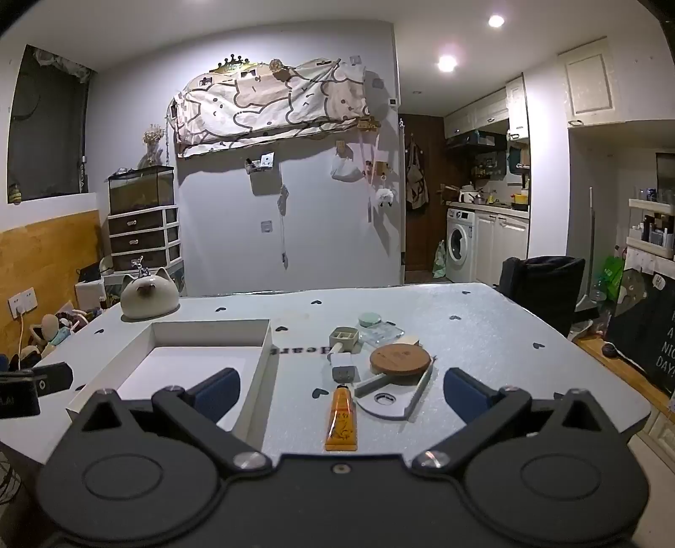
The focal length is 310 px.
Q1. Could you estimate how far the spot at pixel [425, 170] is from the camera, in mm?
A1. around 3371 millimeters

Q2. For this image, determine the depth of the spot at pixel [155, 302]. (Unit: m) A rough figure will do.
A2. around 0.72 meters

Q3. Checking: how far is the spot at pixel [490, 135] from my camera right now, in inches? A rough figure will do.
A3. around 104 inches

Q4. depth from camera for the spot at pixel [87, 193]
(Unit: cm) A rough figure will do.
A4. around 123 centimeters

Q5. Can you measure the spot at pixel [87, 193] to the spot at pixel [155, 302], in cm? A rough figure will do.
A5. around 119 centimeters

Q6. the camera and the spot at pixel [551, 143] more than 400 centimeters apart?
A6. no

